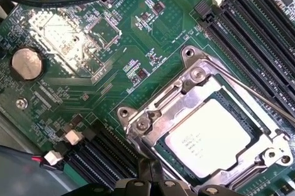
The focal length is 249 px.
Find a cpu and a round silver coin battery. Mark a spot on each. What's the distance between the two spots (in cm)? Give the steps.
Cpu: at (210, 138), depth ≈ 15.4 cm
Round silver coin battery: at (28, 63), depth ≈ 15.7 cm
Difference in the image plane ≈ 12.5 cm
Depth difference = 15.7 - 15.4 = 0.3 cm
Distance = sqrt(difference in the image plane^2 + depth difference^2) = sqrt(12.5^2 + 0.3^2) = 12.5 cm
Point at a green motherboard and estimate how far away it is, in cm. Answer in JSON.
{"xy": [136, 30], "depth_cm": 15.2}
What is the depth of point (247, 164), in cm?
15.7
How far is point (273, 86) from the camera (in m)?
0.150
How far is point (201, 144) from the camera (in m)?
0.156
